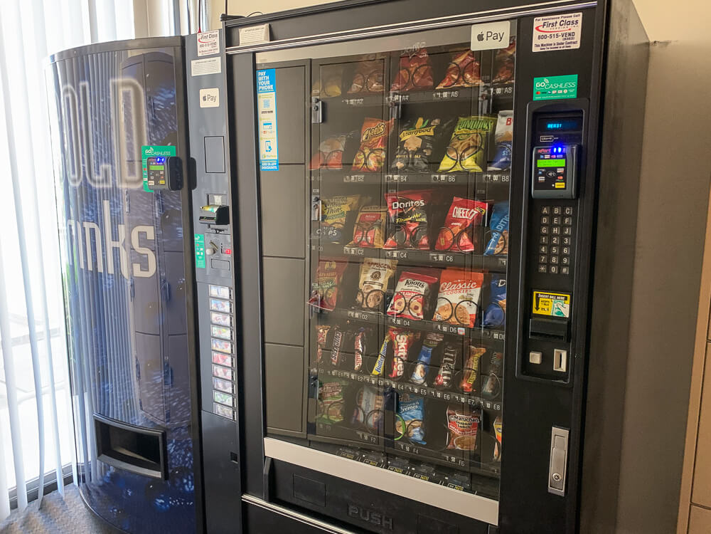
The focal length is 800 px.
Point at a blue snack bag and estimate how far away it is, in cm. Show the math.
Location: (498, 231)
Edge pixels: (495, 255), (502, 202)
Size in the image = √((502 − 495)² + (255 − 202)²) = 53 px
Actual size ≈ 13.9 cm
Depth = focal length × actual size ÷ size in the image = 800 × 13.9 ÷ 53 = 209.8 cm
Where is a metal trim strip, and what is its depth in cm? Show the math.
Location: (385, 480)
Edge pixels: (264, 444), (496, 512)
Size in the image = √((496 − 264)² + (512 − 444)²) = 242 px
Actual size ≈ 67.1 cm
Depth = focal length × actual size ÷ size in the image = 800 × 67.1 ÷ 242 = 221.8 cm
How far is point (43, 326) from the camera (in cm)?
297.2
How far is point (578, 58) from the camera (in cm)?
181.9
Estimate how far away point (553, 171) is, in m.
1.840
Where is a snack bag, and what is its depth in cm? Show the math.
Location: (503, 142)
Edge pixels: (499, 170), (508, 110)
Size in the image = √((508 − 499)² + (170 − 110)²) = 61 px
Actual size ≈ 15.7 cm
Depth = focal length × actual size ÷ size in the image = 800 × 15.7 ÷ 61 = 205.9 cm
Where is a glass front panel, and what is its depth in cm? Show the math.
Location: (407, 252)
Edge pixels: (403, 38), (414, 476)
Size in the image = √((414 − 403)² + (476 − 38)²) = 438 px
Actual size ≈ 124.1 cm
Depth = focal length × actual size ÷ size in the image = 800 × 124.1 ÷ 438 = 226.7 cm
